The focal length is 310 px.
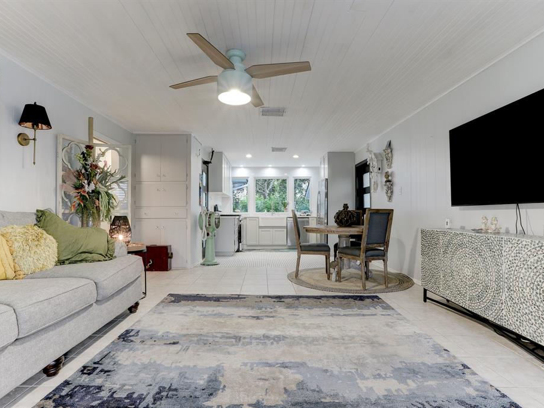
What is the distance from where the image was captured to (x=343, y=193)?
7145 mm

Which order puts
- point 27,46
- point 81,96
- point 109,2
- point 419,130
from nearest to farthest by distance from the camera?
point 109,2, point 27,46, point 81,96, point 419,130

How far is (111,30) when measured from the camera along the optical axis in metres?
2.33

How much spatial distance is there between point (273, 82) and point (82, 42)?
1.76 metres

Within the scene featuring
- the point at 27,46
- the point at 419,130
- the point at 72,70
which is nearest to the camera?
the point at 27,46

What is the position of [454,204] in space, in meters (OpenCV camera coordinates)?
(1.96, 0.00, 3.35)

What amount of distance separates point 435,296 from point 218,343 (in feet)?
8.72

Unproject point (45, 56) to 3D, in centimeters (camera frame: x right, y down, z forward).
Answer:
(-201, -131, 269)

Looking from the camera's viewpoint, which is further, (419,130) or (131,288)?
(419,130)

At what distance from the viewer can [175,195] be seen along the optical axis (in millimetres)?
5346

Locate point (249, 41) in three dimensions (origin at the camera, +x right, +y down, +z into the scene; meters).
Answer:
(-0.19, -1.32, 2.49)

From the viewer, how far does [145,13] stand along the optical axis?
2.13 meters

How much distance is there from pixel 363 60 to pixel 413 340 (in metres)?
2.39

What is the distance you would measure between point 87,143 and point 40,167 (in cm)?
71

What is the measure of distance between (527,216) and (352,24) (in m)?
2.05

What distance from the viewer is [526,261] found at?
2.04m

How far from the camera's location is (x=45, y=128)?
2.84m

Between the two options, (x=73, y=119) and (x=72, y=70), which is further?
(x=73, y=119)

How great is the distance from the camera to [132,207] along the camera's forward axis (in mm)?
5325

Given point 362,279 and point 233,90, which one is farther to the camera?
point 362,279

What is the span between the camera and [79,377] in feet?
5.80

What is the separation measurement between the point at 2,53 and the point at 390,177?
5172 millimetres

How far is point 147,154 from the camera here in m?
5.38
